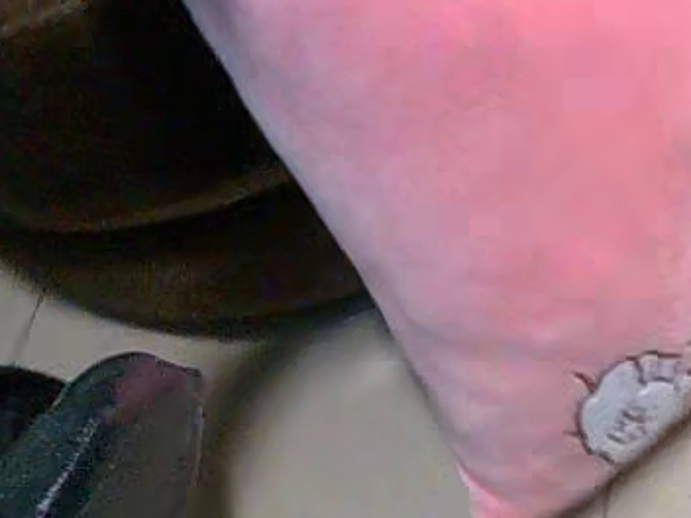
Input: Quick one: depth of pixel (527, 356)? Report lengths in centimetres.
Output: 35.6 centimeters
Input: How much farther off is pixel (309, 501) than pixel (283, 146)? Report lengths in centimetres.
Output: 25.5 centimeters
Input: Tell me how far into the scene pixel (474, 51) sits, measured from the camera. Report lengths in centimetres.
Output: 27.8 centimeters
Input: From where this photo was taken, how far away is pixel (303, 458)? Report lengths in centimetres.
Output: 58.8 centimeters
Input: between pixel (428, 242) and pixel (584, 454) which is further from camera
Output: pixel (584, 454)
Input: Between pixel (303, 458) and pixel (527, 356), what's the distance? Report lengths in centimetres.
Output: 27.9 centimeters
